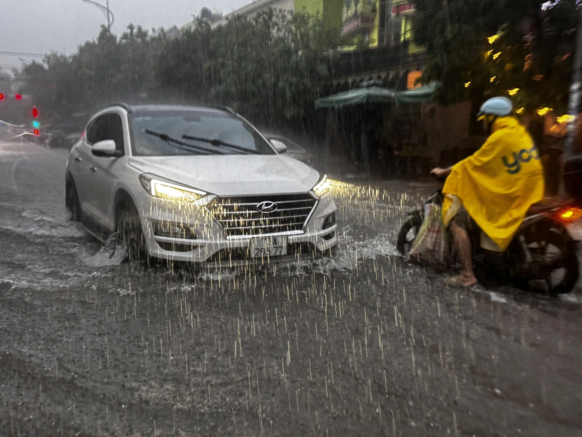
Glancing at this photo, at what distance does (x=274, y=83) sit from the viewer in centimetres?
2499

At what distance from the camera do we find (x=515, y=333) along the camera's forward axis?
476 centimetres

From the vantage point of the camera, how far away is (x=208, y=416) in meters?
3.26

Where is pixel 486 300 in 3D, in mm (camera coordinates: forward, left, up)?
(5620, -1658, -697)

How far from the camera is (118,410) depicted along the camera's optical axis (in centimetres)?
328

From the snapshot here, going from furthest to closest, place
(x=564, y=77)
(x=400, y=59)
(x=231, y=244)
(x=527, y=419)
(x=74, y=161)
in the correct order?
(x=400, y=59) > (x=564, y=77) > (x=74, y=161) > (x=231, y=244) > (x=527, y=419)

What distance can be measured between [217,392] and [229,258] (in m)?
2.17

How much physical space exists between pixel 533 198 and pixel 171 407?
3.63 m

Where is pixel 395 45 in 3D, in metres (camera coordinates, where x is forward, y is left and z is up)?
(23.59, -3.67, 6.09)

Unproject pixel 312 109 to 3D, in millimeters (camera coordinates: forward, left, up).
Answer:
(26292, -825, 4340)

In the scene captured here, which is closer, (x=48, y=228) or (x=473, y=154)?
(x=473, y=154)

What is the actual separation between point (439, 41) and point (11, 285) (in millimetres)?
11941

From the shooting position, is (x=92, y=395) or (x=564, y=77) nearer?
(x=92, y=395)

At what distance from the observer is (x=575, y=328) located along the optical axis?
4946 millimetres

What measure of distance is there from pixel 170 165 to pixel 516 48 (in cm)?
1070

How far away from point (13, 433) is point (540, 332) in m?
3.63

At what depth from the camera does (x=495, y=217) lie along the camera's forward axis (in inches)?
225

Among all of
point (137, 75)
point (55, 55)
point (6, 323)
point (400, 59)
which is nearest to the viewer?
point (6, 323)

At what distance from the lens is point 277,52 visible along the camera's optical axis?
24940 mm

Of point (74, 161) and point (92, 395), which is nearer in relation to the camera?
point (92, 395)

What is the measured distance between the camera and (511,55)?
14.5m

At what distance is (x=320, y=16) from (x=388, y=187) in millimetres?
17101

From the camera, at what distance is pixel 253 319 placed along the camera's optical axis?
490 centimetres
